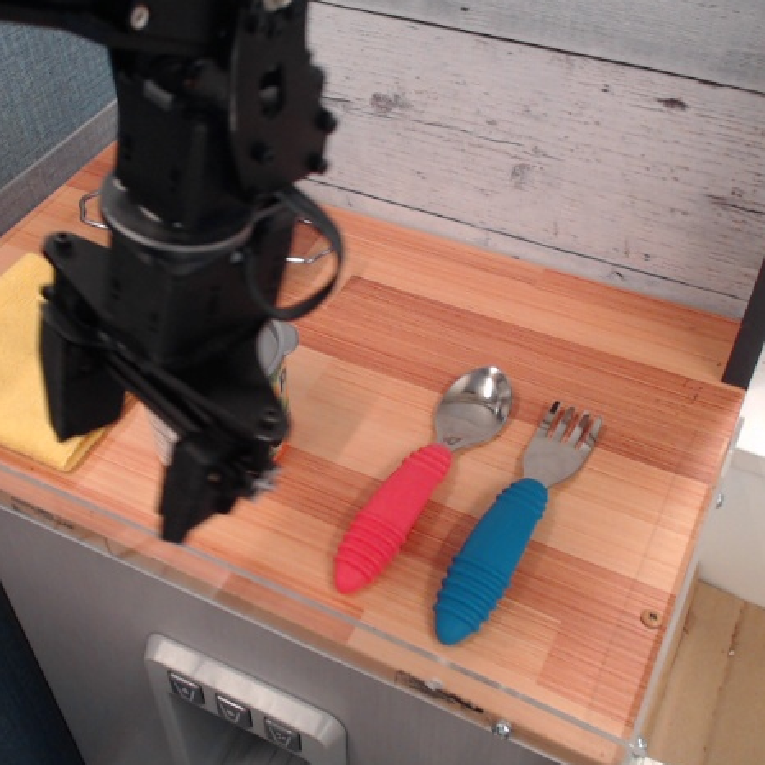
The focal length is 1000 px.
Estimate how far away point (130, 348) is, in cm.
28.0
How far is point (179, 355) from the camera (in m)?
0.28
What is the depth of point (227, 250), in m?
0.26
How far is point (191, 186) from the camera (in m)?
0.24
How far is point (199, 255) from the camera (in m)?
0.25
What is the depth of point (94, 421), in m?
0.34
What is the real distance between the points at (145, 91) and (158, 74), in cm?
0.5
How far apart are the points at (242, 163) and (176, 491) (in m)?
0.10
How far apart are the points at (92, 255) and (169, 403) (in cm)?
5.3
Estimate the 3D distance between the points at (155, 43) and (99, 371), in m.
0.15
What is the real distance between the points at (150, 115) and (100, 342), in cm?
9.2
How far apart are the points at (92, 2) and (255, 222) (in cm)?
9.4
